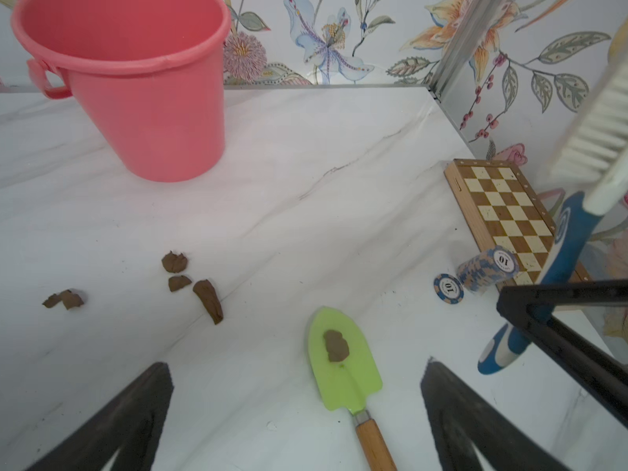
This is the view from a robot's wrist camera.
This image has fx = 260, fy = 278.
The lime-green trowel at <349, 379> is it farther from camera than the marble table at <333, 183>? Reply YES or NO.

NO

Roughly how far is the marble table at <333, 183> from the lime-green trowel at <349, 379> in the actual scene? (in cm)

roughly 26.5 centimeters

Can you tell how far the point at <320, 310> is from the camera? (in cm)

roughly 32.9 centimeters

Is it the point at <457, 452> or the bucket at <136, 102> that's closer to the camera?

the point at <457, 452>

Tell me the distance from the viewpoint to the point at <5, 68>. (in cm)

roughly 42.4 centimeters

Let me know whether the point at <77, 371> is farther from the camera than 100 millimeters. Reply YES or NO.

YES

